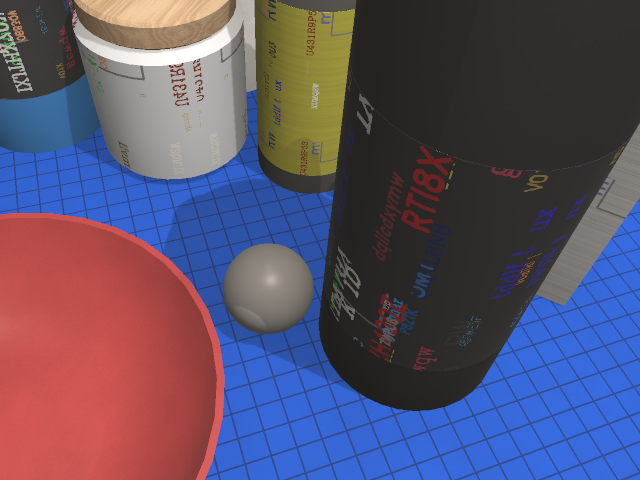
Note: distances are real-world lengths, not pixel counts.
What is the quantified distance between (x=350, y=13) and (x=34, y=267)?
0.610 ft

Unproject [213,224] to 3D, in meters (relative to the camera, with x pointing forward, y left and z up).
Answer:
(0.341, 0.059, 0.009)

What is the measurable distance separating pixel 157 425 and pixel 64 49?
20.5cm

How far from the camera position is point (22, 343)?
0.285m

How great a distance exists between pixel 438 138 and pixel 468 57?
25 mm

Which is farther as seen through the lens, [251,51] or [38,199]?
[251,51]

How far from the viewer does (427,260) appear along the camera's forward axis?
195 millimetres

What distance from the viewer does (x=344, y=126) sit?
0.198m

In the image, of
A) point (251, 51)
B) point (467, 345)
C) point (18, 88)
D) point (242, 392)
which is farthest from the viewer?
point (251, 51)

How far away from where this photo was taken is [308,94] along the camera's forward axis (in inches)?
11.94

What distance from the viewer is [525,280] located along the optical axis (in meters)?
0.207

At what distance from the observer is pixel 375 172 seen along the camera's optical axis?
7.27 inches

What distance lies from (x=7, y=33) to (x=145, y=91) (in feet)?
0.245

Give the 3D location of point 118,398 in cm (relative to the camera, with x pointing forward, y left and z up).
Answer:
(27.1, 8.9, -7.0)

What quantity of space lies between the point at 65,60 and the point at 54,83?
14mm

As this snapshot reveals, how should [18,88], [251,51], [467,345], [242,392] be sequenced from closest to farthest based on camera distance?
[467,345] < [242,392] < [18,88] < [251,51]

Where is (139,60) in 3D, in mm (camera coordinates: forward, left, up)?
(291, 85, 85)

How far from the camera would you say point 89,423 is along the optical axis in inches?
10.40

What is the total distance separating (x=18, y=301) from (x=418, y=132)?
0.217m

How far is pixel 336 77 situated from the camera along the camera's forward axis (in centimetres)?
29.7

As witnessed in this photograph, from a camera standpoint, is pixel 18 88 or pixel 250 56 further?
pixel 250 56

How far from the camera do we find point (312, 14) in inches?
10.60
